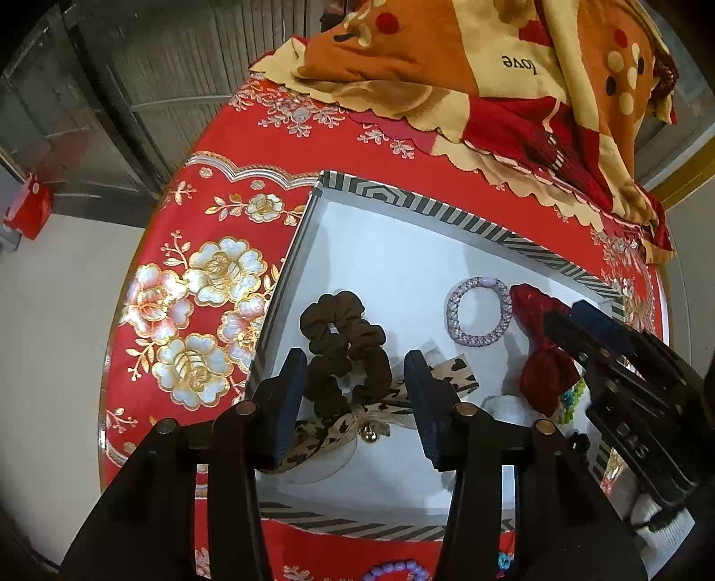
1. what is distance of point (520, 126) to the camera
Approximately 23.9 cm.
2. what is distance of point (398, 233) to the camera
Approximately 20.9 cm.
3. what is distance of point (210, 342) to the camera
Approximately 17.4 cm.
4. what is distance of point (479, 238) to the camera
Approximately 20.2 cm.
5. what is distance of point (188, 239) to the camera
Approximately 18.7 cm.
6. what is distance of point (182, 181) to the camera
Approximately 19.1 cm.
